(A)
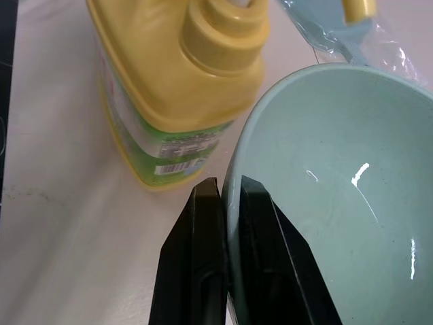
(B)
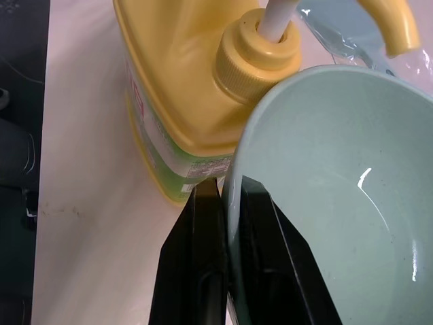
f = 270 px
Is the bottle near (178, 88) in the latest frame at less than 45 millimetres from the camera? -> no
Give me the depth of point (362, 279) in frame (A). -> About 132 millimetres from the camera.
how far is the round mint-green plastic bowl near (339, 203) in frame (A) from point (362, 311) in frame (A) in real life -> About 51 millimetres, straight-line.
